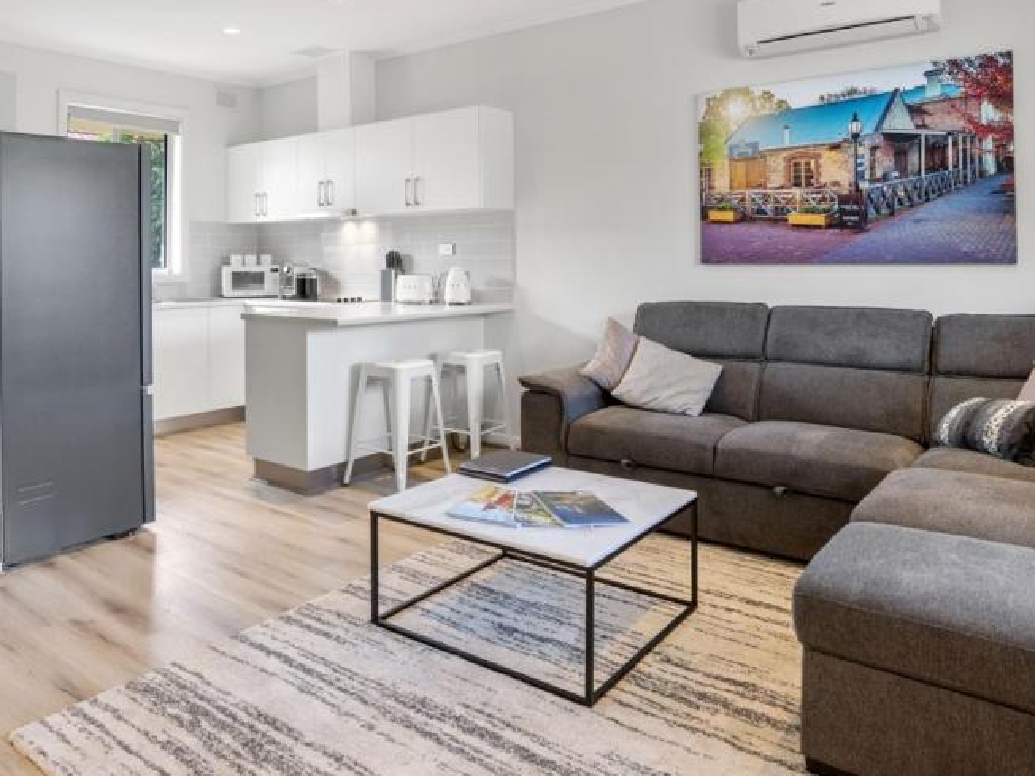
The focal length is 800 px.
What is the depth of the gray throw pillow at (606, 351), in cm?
403.9
